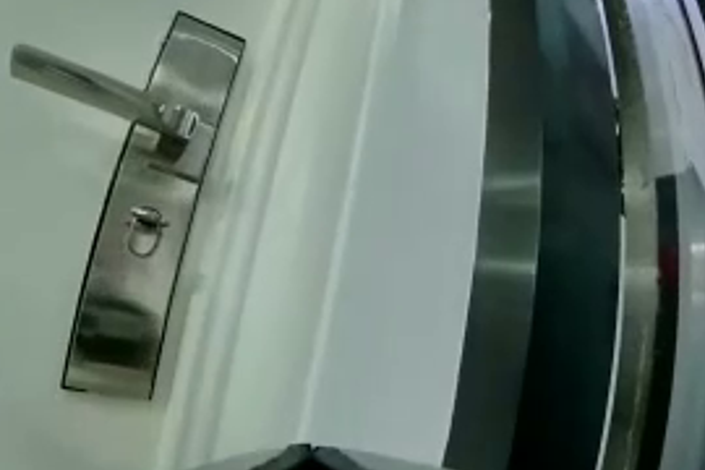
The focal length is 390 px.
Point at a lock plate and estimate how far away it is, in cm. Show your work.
Position in the image: (137, 254)
Opposite edges: (108, 197), (191, 219)
Size in the image = √((191 - 108)² + (219 - 197)²) = 86 px
True size ≈ 6.7 cm
Distance from the camera = focal length · true size / size in the image = 390 · 6.7 / 86 = 30.4 cm
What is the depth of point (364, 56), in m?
0.352
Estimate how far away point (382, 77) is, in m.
0.360
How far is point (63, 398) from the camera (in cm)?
25.9
